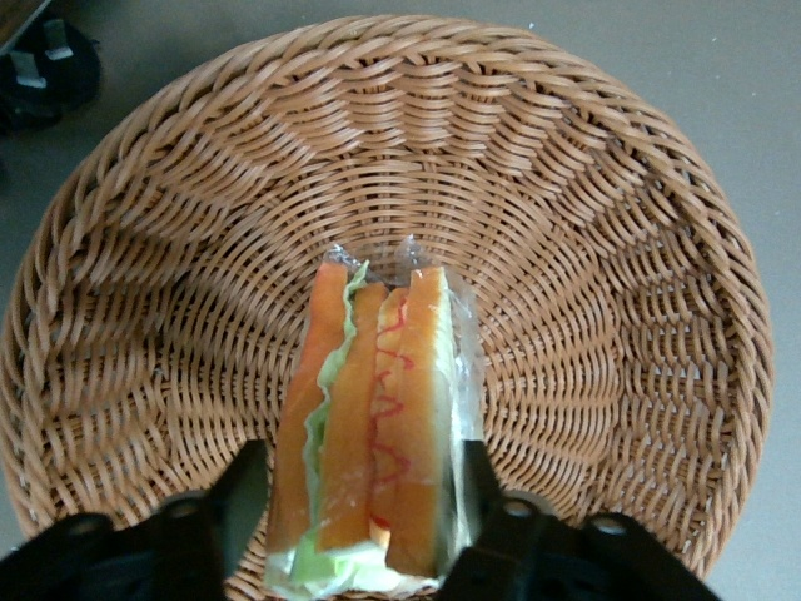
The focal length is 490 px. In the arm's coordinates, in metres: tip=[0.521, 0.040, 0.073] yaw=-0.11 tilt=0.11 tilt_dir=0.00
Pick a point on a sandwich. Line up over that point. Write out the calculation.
Sandwich: at (376, 438)
Going straight down, the gripper lands at: (367, 462)
Gap right in the image ≈ 0.001 m
Gap up in the image ≈ 0.023 m
Image right, in the arm's axes = (cos(yaw), sin(yaw)) = (cos(-0.11), sin(-0.11)) = (0.994, -0.110)
Image up, in the arm's axes = (-sin(yaw), cos(yaw)) = (0.110, 0.994)
Move = gap right × image right + gap up × image up = 0.001 × (0.994, -0.110) + 0.023 × (0.110, 0.994) = (0.004, 0.023) m
Goal = tip + move = (0.521, 0.040) + (0.004, 0.023) = (0.525, 0.063) m
Distance to move = √(0.004² + 0.023²) = 0.023 m
Already lined up (within 0.02 m)? 0.023 ≥ 0.02, so no
